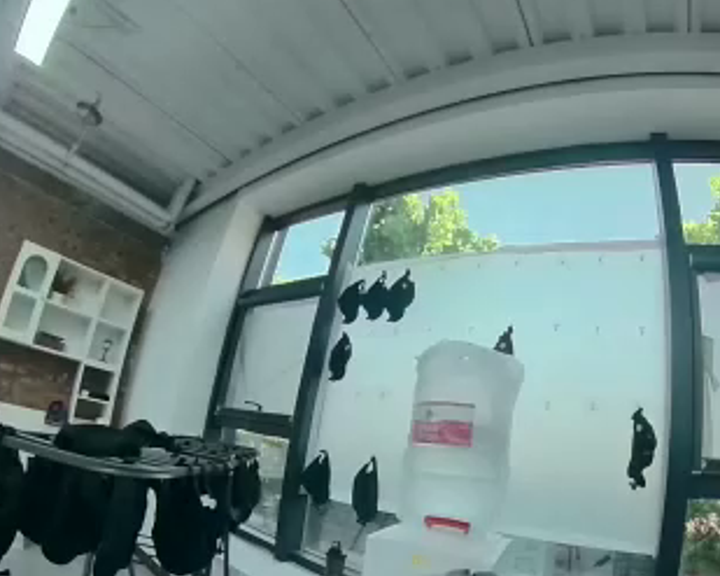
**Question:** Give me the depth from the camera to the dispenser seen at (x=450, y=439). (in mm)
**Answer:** 708 mm

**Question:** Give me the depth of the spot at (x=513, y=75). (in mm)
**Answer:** 1561 mm

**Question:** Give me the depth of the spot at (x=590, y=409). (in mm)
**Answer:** 1034 mm

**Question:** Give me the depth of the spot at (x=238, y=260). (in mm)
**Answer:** 2884 mm

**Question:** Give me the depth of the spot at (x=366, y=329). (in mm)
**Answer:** 1901 mm

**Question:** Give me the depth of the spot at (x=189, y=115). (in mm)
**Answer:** 2685 mm

